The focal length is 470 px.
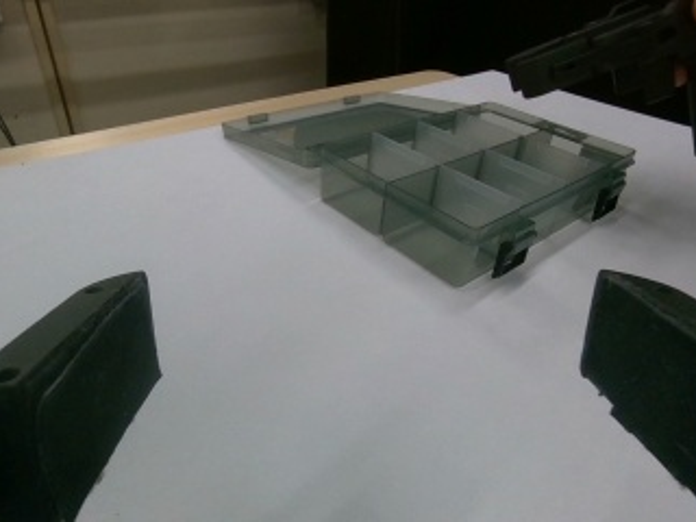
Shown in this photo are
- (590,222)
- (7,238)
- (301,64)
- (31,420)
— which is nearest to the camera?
(31,420)

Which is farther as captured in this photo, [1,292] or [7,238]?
[7,238]

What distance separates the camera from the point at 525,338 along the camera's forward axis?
0.245 metres

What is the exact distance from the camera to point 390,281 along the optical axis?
0.272m

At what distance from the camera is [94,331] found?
70 mm

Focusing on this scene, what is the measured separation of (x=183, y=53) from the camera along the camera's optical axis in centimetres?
149.9

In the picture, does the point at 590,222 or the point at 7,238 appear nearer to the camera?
the point at 7,238

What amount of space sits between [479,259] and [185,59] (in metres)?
1.535

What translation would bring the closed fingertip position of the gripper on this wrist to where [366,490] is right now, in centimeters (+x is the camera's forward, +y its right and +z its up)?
(5.9, 0.4, -7.6)

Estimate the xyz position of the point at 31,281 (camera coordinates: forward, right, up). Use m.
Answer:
(0.244, -0.171, -0.011)

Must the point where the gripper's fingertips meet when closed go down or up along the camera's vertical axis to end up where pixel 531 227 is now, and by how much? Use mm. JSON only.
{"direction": "up", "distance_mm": 27}

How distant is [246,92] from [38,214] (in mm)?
1571

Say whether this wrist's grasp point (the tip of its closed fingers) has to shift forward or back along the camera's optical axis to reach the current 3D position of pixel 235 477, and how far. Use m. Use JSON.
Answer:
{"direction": "forward", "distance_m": 0.057}

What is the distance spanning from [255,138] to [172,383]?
0.252m

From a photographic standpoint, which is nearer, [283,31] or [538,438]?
[538,438]

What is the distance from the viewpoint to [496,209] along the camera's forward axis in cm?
28.6

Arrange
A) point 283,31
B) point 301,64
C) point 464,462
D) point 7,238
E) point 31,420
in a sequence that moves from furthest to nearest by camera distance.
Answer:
point 301,64, point 283,31, point 7,238, point 464,462, point 31,420

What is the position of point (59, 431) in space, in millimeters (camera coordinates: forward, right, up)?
(61, -39, -23)

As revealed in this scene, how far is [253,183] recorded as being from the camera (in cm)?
35.2

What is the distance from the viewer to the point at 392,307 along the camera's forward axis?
25.5cm

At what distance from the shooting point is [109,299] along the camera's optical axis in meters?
0.076

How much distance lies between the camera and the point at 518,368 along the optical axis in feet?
0.749

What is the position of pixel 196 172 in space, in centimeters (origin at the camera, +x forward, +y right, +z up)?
(35.9, -11.7, 6.8)

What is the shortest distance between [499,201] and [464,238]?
5.1 cm

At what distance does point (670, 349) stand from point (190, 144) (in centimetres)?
39.2

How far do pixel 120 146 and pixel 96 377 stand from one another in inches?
14.53

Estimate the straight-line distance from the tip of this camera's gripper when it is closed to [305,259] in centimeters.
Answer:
17.2
